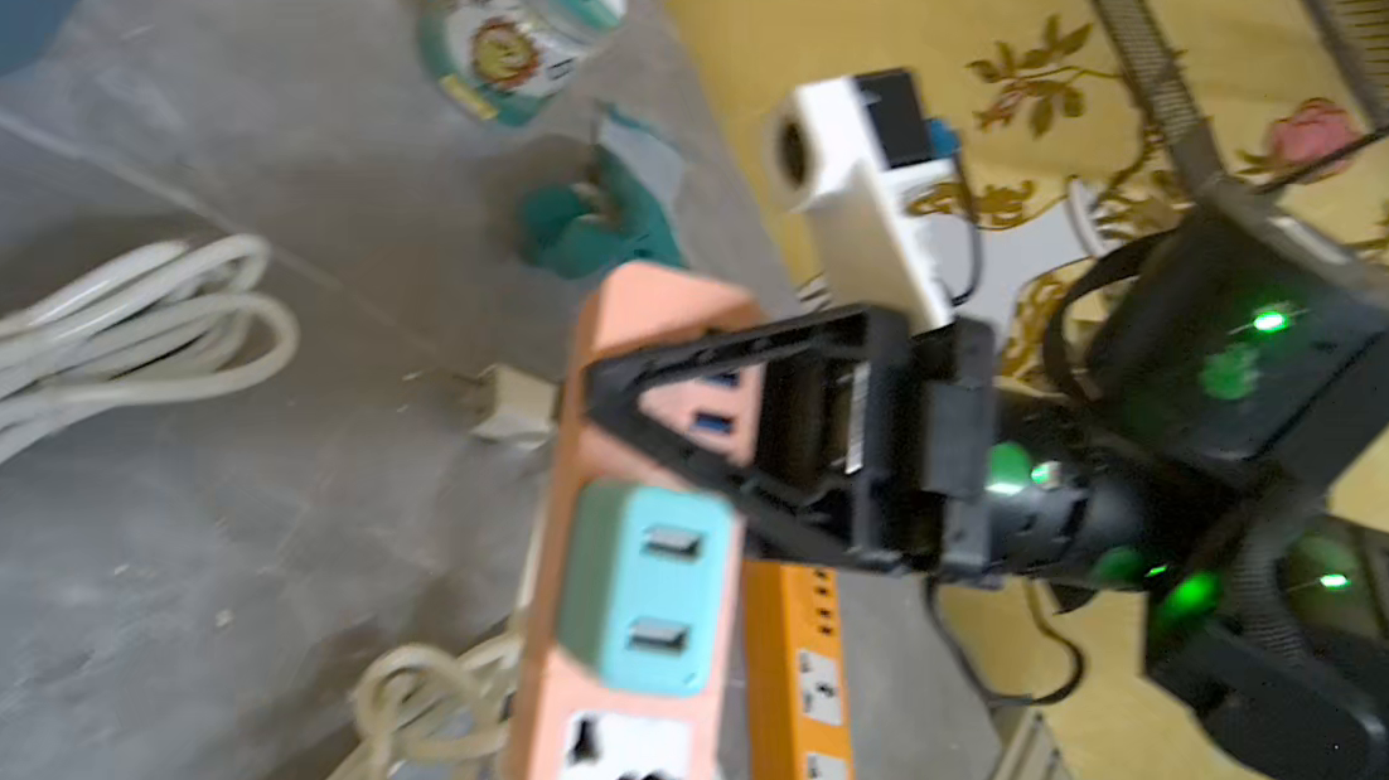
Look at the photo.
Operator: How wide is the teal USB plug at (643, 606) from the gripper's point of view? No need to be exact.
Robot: Roughly 4 cm.
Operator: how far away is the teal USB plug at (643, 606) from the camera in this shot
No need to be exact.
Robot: Its depth is about 19 cm.
